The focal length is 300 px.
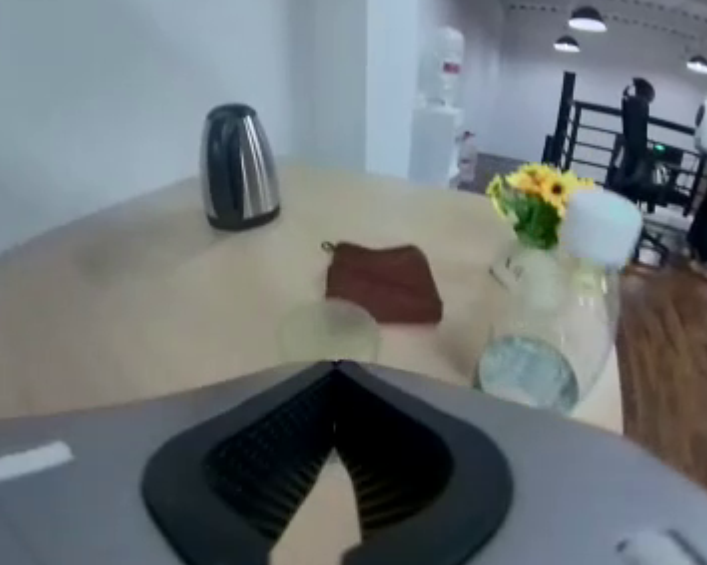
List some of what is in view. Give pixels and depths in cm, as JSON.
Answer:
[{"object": "cup", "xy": [332, 330], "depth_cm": 24.7}, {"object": "bottle", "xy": [540, 316], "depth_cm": 13.5}]

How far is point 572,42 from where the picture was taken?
339.9 cm

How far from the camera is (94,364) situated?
0.29 m

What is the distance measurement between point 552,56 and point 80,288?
6293mm

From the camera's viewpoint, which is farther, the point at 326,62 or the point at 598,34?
the point at 598,34

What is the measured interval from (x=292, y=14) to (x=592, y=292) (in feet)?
4.14

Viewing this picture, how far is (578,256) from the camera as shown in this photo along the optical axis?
0.370 feet

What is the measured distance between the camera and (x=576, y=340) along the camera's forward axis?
12.4 centimetres

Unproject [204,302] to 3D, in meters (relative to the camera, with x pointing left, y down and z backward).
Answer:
(0.199, 0.032, -0.385)

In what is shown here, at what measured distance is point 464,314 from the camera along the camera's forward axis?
14.95 inches

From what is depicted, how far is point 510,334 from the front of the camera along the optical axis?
0.15 meters

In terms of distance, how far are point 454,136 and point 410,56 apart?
568 mm

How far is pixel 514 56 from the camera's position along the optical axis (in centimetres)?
399.4

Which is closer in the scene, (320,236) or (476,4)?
(320,236)

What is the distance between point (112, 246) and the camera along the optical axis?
0.47 m

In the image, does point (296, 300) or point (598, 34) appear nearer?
point (296, 300)

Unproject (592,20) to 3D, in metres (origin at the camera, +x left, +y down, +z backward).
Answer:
(-3.110, -3.074, -2.315)

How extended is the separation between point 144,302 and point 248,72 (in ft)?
2.75
